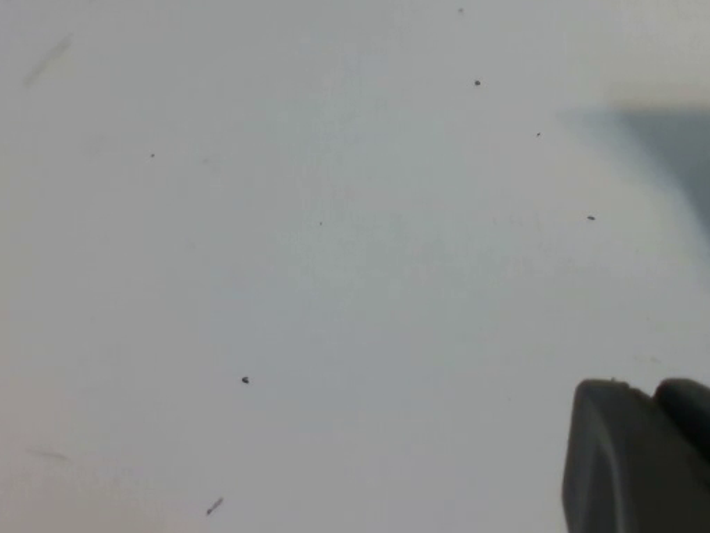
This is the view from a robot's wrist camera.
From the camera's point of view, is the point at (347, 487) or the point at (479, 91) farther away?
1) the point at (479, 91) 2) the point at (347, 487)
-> 1)
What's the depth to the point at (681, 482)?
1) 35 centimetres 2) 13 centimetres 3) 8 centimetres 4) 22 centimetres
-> 3)
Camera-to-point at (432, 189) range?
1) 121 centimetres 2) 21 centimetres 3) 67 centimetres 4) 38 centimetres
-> 4)
